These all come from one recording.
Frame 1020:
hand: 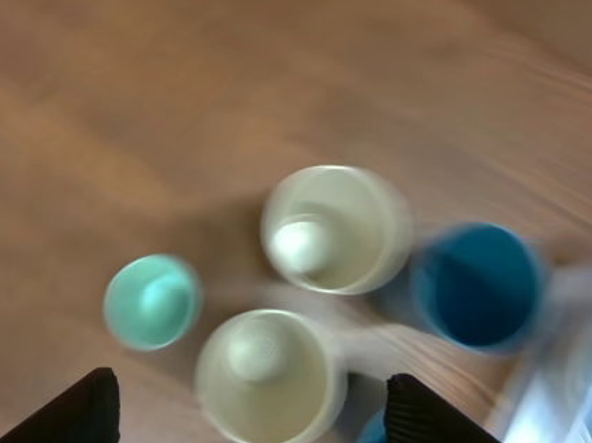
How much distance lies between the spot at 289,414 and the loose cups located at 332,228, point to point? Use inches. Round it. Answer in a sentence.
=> A string stretched from the spot at 289,414 to the loose cups located at 332,228 would measure 7 inches.
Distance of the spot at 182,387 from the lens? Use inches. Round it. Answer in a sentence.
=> The range from the camera to the spot at 182,387 is 18 inches.
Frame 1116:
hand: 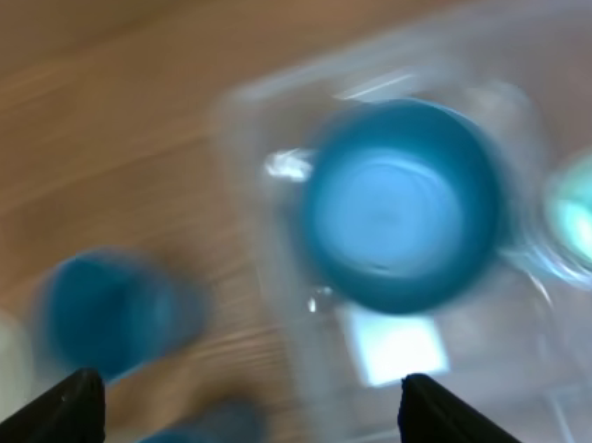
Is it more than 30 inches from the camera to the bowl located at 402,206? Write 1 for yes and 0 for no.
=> 0
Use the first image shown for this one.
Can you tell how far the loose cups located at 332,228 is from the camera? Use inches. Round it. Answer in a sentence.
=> The distance between the lens and the loose cups located at 332,228 is 18 inches.
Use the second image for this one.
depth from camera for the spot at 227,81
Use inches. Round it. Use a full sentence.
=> The distance from the camera to the spot at 227,81 comes out to 19 inches.
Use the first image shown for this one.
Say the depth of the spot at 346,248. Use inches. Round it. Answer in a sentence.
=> The camera sees the spot at 346,248 at a depth of 18 inches.
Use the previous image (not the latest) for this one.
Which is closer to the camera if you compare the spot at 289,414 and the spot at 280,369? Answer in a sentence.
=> Of the two, the spot at 289,414 and the spot at 280,369, the one nearest the camera is the spot at 289,414.
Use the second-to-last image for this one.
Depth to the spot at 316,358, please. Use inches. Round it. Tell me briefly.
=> The depth at the spot at 316,358 is 17 inches.
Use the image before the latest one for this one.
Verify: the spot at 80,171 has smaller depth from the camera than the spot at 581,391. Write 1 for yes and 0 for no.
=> 0
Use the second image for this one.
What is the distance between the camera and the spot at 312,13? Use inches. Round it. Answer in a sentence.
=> The spot at 312,13 has a depth from the camera of 19 inches.
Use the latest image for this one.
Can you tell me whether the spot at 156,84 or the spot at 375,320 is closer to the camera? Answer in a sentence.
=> Looking at the spot at 156,84 and the spot at 375,320, what sits nearer the lens is the spot at 375,320.
